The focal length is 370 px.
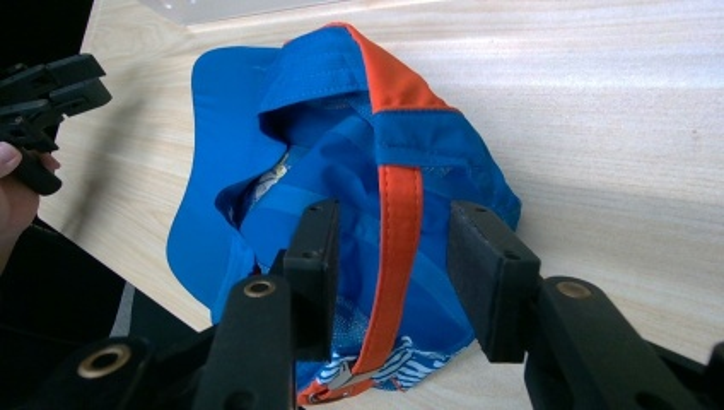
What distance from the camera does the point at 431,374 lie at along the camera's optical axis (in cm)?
17.2

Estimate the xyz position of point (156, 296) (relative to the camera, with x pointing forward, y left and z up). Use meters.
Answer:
(0.309, 0.171, -0.077)

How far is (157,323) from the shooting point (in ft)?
1.33

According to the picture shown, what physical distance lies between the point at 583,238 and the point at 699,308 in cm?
4.1

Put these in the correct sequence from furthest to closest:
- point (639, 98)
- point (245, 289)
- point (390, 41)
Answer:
point (390, 41) > point (639, 98) > point (245, 289)

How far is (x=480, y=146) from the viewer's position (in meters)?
0.14

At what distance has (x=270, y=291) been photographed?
0.227 ft

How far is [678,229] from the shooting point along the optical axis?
0.13m

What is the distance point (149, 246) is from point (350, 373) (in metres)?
0.26

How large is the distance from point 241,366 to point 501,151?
0.498 ft

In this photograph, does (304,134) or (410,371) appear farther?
(304,134)

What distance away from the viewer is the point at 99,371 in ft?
0.17

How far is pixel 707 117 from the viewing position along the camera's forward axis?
0.13m

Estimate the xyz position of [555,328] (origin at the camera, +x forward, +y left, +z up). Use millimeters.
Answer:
(62, -32, -21)

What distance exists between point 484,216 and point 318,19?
0.22 metres

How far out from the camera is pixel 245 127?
263mm
